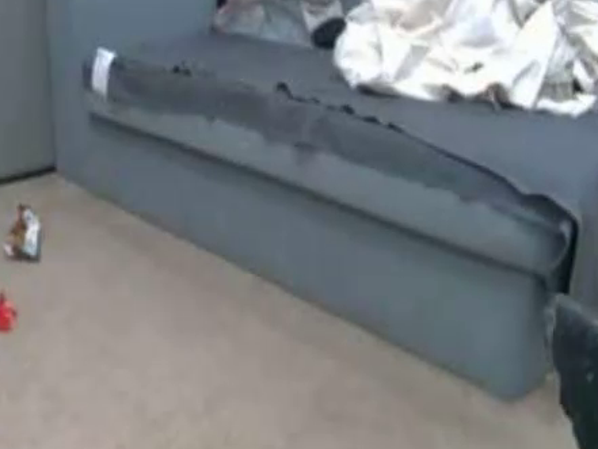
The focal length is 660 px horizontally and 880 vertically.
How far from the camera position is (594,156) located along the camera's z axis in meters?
1.090

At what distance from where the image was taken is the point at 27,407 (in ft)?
3.056

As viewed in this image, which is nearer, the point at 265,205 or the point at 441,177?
the point at 441,177

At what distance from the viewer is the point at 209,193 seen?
56.60 inches

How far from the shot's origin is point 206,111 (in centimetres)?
137.2

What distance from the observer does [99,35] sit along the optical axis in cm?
169.8

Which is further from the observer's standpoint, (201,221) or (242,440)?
(201,221)

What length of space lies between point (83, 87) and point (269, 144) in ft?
2.124

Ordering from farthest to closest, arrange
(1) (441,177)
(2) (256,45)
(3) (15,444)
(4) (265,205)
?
(2) (256,45), (4) (265,205), (1) (441,177), (3) (15,444)

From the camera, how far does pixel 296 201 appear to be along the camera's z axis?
128.3 cm

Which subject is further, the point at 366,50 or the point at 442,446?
the point at 366,50

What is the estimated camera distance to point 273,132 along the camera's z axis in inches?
49.99

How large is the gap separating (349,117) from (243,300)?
33.7 centimetres

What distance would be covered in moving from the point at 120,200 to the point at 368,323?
74.9 cm

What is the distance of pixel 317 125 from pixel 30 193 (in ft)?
2.983

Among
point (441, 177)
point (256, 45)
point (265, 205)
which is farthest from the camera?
point (256, 45)

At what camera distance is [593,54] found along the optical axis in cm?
133.4

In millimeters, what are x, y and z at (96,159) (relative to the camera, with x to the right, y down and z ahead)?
(-527, -126, 1690)

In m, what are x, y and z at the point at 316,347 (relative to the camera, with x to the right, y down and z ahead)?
(0.029, 0.165, 1.169)

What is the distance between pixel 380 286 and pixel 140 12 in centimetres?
95.6

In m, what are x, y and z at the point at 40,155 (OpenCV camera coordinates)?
(-0.741, -0.150, 1.834)

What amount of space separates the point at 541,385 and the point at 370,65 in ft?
1.761

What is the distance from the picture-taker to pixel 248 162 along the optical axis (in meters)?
1.319
